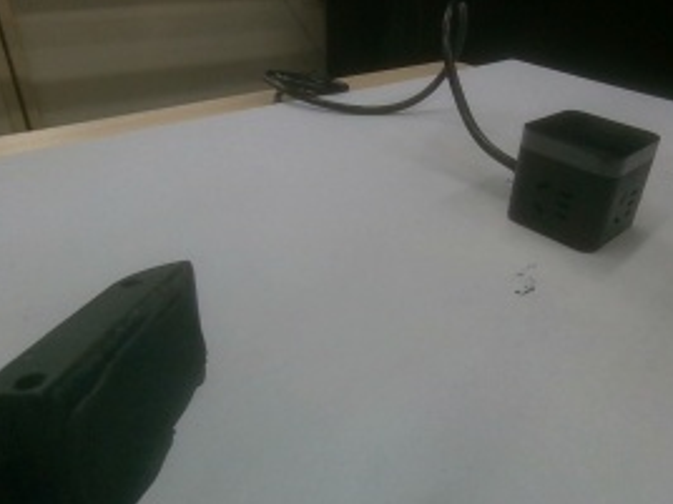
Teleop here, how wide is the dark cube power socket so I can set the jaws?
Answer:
Around 7.0 cm across.
